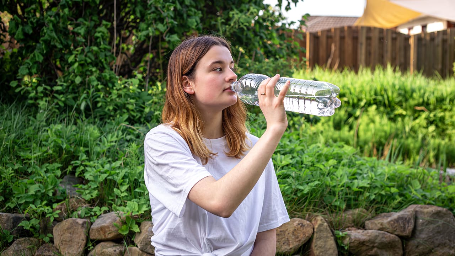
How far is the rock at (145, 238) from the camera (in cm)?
265.6
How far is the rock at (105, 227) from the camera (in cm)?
274.2
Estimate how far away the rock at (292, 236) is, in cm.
285.9
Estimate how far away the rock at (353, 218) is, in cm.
312.7
